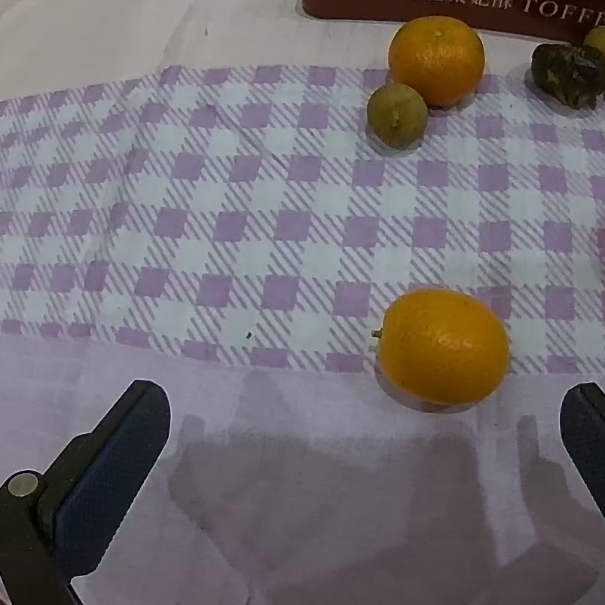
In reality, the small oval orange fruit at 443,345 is 39 millimeters wide.
